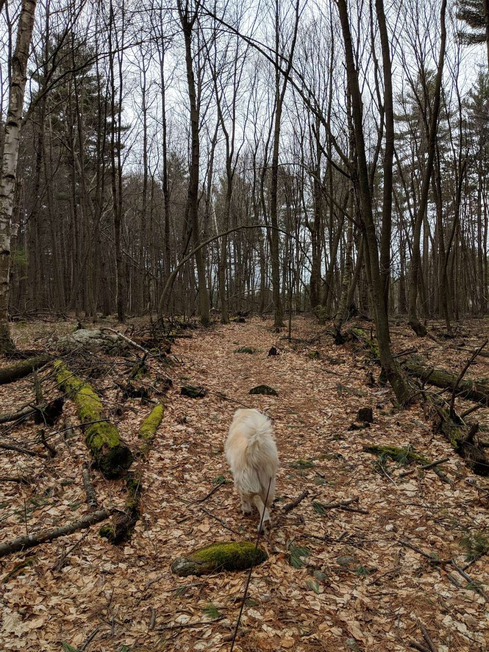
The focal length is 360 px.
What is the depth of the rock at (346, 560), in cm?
321.3
